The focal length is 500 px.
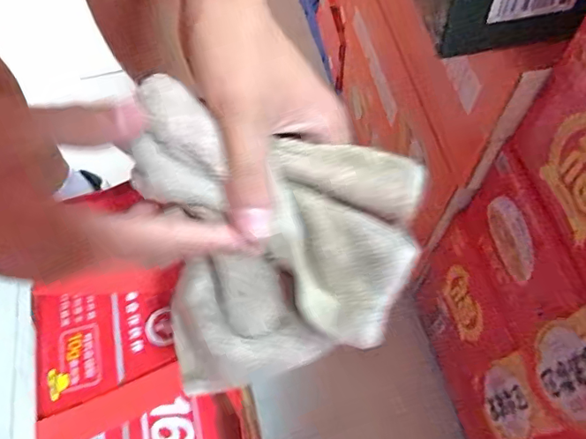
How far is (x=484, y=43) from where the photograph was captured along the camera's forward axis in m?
0.359

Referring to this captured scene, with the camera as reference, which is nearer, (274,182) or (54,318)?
(274,182)

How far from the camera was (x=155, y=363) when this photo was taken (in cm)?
34.9

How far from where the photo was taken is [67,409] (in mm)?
335

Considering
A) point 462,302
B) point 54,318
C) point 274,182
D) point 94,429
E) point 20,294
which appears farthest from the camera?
point 20,294

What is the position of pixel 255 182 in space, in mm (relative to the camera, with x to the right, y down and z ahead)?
(-17, -16, 221)

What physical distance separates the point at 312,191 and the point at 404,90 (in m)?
0.387

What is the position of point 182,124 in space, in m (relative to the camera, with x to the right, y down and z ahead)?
(-0.054, -0.046, 0.237)

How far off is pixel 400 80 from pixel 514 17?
0.765 ft

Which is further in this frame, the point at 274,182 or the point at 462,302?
the point at 462,302

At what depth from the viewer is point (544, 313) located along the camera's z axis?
406 mm

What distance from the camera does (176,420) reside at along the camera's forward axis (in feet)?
1.076

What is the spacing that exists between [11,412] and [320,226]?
2.411ft

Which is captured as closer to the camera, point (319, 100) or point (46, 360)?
point (319, 100)

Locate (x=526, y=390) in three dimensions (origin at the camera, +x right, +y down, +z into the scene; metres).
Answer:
(0.206, 0.152, 0.457)

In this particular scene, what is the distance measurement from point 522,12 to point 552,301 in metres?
0.212

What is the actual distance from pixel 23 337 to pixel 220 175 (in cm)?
72.8

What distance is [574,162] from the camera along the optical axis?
346 millimetres

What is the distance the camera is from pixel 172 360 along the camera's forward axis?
0.349 metres

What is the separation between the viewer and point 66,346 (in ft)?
1.165

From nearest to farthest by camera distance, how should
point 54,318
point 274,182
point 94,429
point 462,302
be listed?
point 274,182 → point 94,429 → point 54,318 → point 462,302

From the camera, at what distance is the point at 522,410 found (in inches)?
18.46

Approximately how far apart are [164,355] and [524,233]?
0.980 feet
